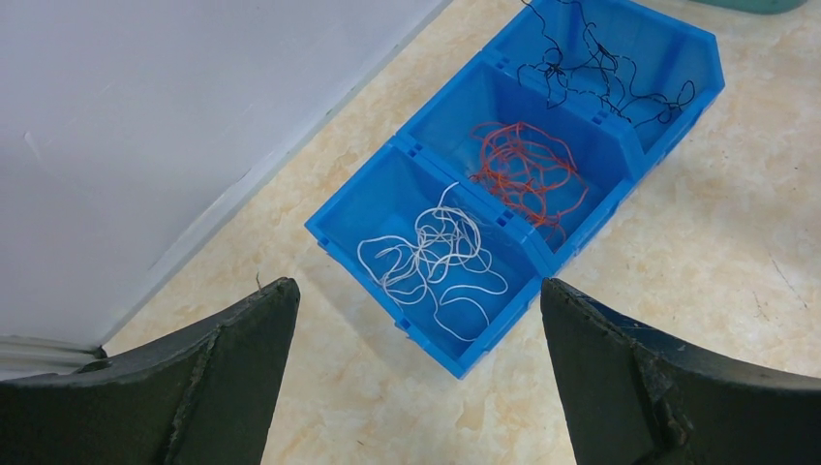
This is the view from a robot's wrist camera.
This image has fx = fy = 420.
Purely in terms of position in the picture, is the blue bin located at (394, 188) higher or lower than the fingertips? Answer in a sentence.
The blue bin located at (394, 188) is higher in the picture.
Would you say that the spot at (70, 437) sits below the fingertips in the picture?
Yes.
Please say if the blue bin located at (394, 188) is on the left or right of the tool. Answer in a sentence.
The blue bin located at (394, 188) lies to the gripper's left.
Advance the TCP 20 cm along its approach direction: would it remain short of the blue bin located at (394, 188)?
Yes.
